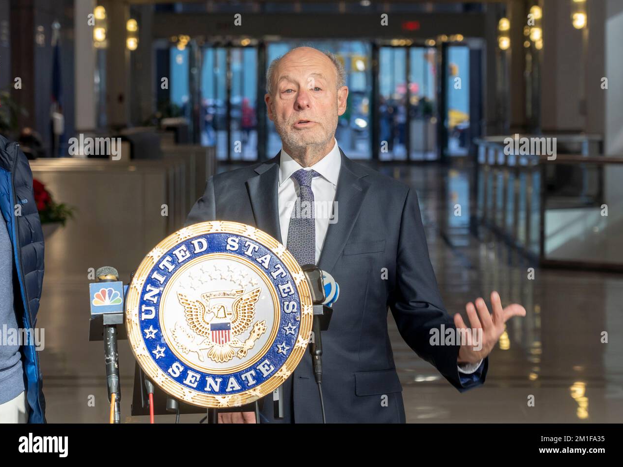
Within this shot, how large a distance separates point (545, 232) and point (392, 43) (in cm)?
1551

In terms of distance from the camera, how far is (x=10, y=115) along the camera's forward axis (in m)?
11.3

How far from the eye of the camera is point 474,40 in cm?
2334

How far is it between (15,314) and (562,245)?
7.33 meters

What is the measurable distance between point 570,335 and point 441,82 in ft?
59.9

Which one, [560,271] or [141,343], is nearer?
[141,343]

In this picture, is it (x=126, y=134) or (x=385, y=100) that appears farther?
(x=385, y=100)

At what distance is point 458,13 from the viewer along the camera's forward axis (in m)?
22.7

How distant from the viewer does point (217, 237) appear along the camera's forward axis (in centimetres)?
141

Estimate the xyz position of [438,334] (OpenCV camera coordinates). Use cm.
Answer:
(23, 18, 164)

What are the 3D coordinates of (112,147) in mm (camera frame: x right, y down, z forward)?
(-2240, -969, 10337)

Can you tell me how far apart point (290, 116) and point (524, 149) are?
8.76m

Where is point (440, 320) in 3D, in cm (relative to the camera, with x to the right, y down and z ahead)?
(24, 16, 168)

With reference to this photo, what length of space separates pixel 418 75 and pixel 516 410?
19783 millimetres

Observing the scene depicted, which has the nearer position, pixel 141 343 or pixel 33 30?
pixel 141 343

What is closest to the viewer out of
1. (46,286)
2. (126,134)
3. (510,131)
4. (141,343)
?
(141,343)

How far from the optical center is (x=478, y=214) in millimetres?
12624

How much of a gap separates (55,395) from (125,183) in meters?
3.95

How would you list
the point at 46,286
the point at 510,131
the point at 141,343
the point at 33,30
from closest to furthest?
the point at 141,343, the point at 46,286, the point at 33,30, the point at 510,131

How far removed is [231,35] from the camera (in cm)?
2253

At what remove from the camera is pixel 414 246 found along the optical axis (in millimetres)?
1734

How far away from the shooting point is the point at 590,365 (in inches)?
204

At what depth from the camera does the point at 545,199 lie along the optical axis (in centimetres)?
869
